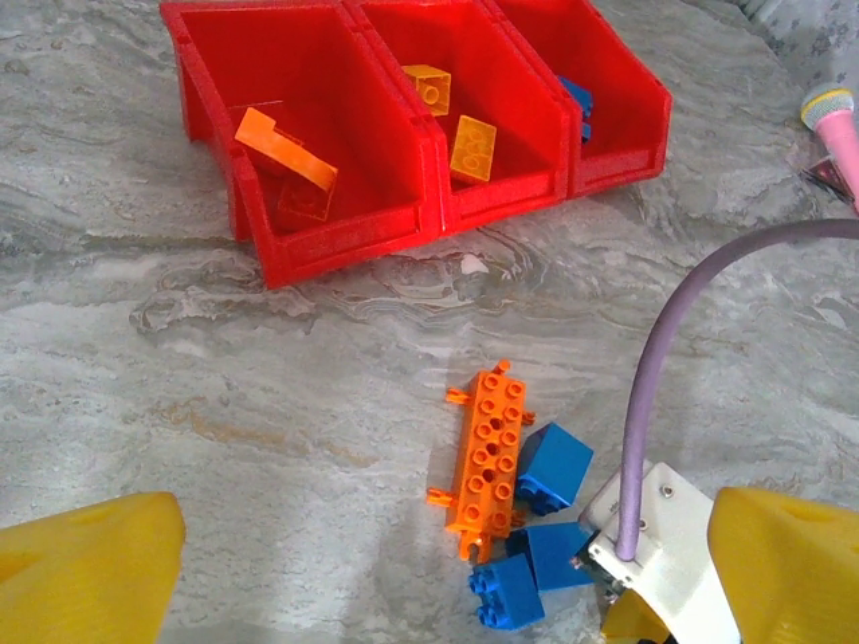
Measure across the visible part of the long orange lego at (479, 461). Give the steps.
Real size ≈ 10.8 cm
Edges: (469, 560), (489, 372)
Apparent size = √((489 − 469)² + (560 − 372)²) = 189 px
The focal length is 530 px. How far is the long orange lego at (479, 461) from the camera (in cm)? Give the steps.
Depth = focal length × real size ÷ apparent size = 530 × 10.8 ÷ 189 = 30.3 cm
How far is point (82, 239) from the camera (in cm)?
31.3
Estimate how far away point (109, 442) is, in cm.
26.8
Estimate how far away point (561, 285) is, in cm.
41.0
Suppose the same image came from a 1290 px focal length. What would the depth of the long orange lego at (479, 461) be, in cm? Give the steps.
Depth = focal length × real size ÷ apparent size = 1290 × 10.8 ÷ 189 = 73.7 cm
